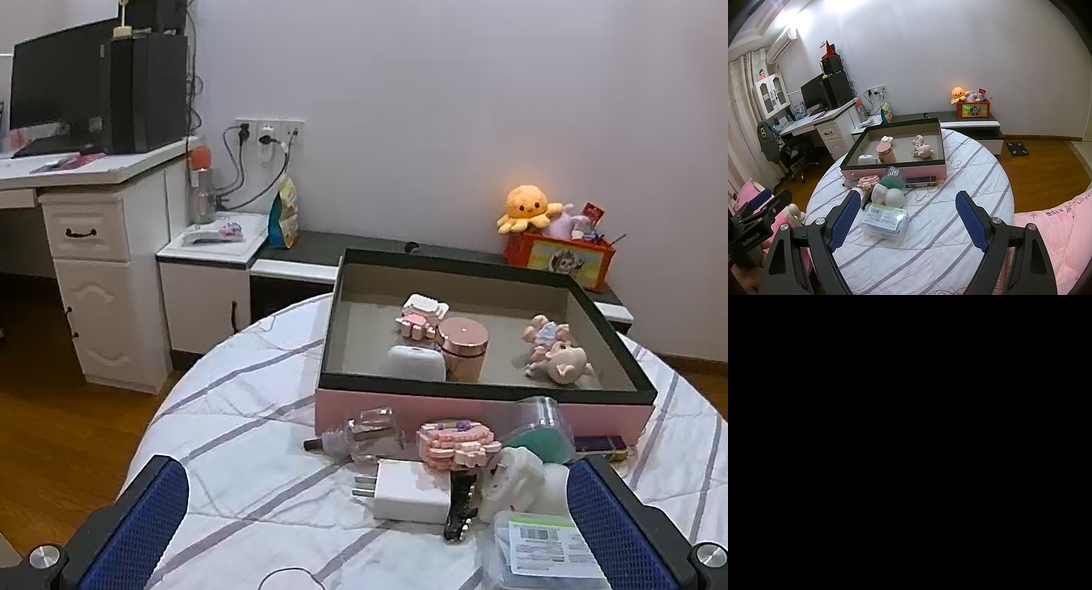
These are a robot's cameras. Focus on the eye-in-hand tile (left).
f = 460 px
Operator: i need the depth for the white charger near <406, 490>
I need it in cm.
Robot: Roughly 26.8 centimeters from the viewpoint.
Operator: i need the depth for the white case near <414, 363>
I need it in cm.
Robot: Roughly 33.6 centimeters from the viewpoint.
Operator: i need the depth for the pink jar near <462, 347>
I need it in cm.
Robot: Roughly 36.2 centimeters from the viewpoint.
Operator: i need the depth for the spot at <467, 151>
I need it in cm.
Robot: Roughly 142.8 centimeters from the viewpoint.
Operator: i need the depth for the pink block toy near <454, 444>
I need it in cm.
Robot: Roughly 27.7 centimeters from the viewpoint.
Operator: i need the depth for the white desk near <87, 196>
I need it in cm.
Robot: Roughly 102.6 centimeters from the viewpoint.
